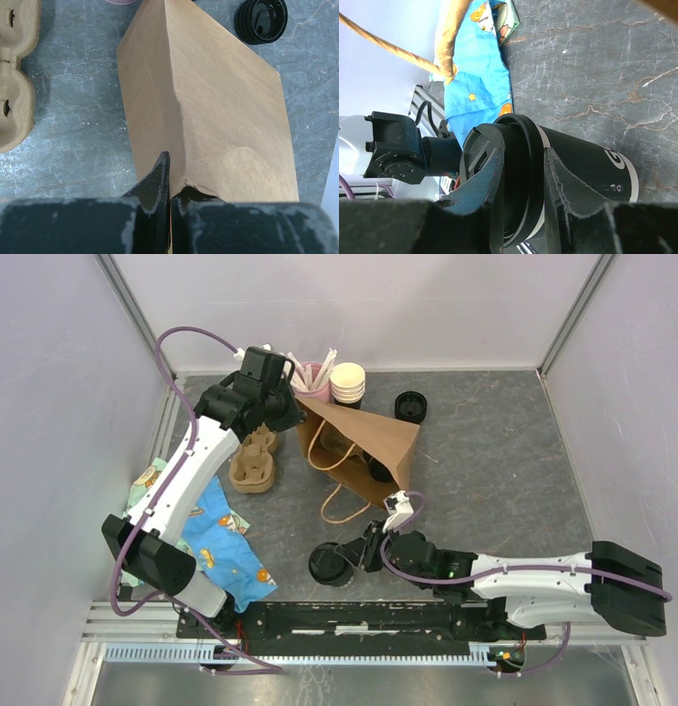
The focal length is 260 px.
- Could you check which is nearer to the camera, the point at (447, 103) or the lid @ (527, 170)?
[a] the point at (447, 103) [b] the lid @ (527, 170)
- b
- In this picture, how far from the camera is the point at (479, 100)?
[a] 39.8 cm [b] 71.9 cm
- a
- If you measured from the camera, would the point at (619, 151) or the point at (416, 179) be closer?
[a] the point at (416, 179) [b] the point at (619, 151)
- b
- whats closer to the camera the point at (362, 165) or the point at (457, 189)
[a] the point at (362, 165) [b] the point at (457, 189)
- b
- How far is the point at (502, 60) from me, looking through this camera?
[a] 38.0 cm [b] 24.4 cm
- a
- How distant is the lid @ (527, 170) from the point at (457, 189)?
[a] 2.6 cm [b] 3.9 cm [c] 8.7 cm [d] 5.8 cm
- d
